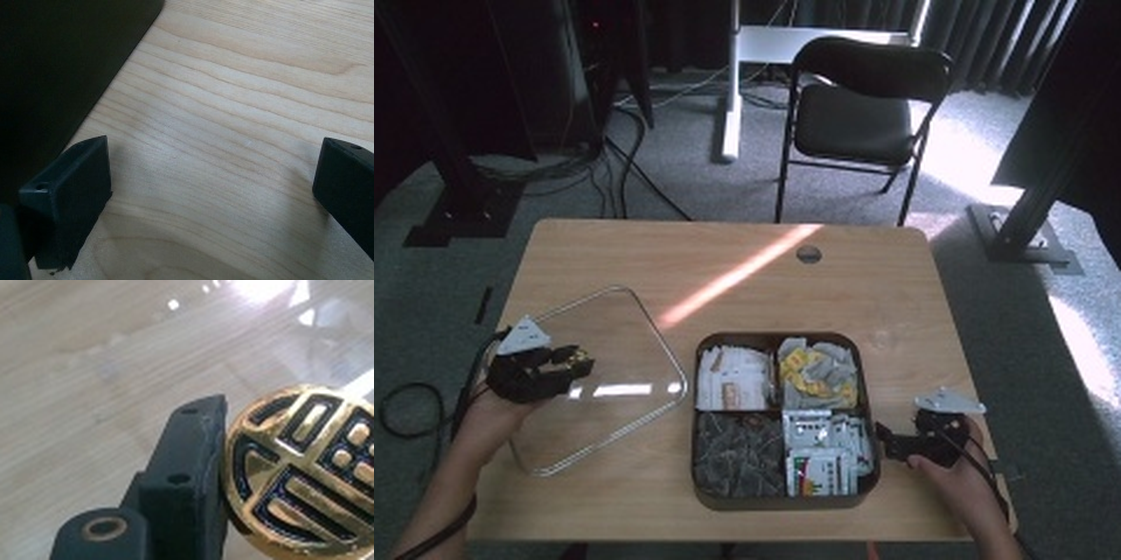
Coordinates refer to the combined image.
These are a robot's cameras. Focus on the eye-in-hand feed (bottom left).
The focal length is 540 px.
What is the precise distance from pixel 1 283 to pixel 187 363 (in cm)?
9.8

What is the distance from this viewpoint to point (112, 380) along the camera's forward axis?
22.2 centimetres

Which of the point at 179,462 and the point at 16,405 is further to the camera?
the point at 16,405

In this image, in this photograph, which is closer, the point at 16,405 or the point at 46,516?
the point at 46,516

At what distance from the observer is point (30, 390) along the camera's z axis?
0.222 metres

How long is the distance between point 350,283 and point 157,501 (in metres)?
0.205

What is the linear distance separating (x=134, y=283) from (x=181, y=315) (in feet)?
0.100

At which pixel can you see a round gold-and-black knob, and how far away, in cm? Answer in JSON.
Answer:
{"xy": [313, 492], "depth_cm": 8.9}

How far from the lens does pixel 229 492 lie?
0.091 m

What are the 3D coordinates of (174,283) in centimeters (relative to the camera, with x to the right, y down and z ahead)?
(-0.5, -6.3, 25.3)

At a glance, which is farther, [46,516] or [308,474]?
[46,516]

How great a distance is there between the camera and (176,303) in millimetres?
246

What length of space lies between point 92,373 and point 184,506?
6.19 inches

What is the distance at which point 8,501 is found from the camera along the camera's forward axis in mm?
194

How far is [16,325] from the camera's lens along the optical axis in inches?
9.54

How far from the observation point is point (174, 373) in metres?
0.223

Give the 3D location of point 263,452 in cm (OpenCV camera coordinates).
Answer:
(1.4, 0.6, 9.5)

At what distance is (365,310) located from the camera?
237 mm
